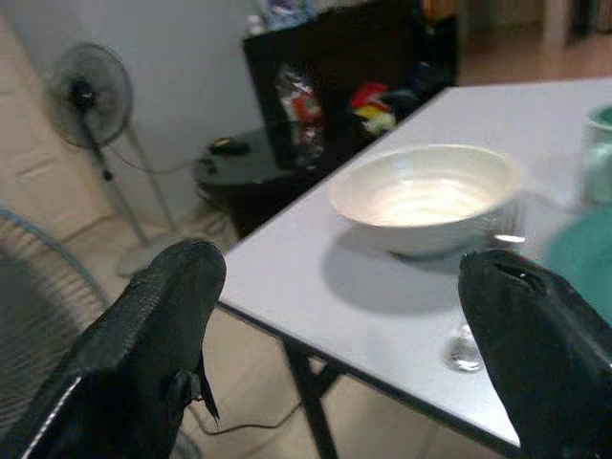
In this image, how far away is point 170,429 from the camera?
0.071 m

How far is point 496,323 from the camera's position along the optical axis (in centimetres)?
8.1

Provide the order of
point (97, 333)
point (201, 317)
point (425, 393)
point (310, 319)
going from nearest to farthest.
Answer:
point (97, 333), point (201, 317), point (425, 393), point (310, 319)

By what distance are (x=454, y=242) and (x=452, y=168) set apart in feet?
0.296

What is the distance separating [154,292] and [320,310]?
282 millimetres

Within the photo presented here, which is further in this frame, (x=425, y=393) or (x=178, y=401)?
(x=425, y=393)

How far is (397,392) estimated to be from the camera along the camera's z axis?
0.263 metres

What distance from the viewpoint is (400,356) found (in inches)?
11.11

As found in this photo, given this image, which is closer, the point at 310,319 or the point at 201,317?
the point at 201,317

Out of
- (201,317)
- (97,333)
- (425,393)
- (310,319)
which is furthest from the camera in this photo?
(310,319)

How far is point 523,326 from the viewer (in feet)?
0.240

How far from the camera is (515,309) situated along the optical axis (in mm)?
75

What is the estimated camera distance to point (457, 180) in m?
0.373

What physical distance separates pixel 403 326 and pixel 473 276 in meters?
0.225

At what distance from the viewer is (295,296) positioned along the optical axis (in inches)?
14.39

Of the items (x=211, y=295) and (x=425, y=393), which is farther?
(x=425, y=393)

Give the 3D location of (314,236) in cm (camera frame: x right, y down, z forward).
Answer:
(0.4, 0.8, 43.5)

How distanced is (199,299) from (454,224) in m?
0.246

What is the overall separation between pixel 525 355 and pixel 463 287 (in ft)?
0.078

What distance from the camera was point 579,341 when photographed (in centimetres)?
6.2

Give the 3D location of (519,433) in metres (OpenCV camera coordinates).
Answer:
(0.041, 0.040, 0.077)

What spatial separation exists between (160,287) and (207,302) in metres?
0.019

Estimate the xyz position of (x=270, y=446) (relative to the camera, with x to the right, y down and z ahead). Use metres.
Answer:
(-0.095, 0.510, 0.921)
